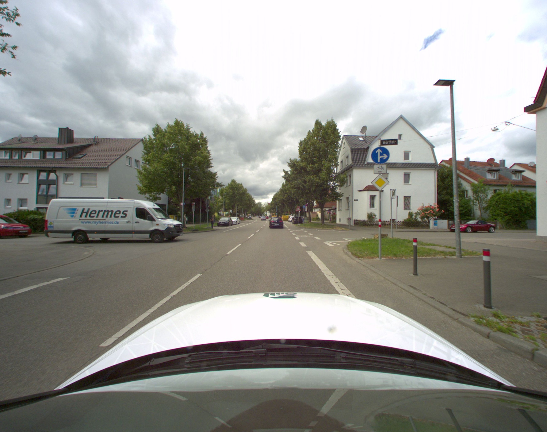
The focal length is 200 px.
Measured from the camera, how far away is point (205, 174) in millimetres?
21358

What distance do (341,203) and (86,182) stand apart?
1270 inches

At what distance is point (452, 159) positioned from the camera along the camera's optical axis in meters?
7.08

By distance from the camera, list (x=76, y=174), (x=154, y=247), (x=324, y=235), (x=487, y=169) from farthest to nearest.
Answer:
1. (x=487, y=169)
2. (x=76, y=174)
3. (x=324, y=235)
4. (x=154, y=247)

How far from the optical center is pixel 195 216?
3617 cm

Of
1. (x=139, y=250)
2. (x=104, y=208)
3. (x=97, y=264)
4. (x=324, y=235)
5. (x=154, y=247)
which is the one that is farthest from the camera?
(x=324, y=235)

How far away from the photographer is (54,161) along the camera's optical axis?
22.5 metres

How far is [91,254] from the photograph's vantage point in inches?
336

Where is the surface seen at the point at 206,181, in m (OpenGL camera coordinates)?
(-7.20, 3.29, -20.81)

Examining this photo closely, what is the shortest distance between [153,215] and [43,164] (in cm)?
2106

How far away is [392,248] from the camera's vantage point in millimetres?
8749

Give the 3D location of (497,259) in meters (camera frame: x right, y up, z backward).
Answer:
(6.83, -1.38, -6.34)

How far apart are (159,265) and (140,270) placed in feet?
2.04

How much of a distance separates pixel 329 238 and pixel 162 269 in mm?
10542

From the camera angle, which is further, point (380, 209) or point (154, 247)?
point (380, 209)

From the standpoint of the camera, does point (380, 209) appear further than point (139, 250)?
Yes

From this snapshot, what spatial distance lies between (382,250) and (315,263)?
134 inches

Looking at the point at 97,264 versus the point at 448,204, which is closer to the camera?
the point at 97,264

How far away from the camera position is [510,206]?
23.5m

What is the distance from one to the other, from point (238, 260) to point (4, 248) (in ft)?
38.5

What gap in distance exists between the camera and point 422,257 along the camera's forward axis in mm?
7094

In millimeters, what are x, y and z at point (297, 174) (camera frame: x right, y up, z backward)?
(2885, 5695, -29461)

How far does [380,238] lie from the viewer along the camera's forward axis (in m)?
12.4
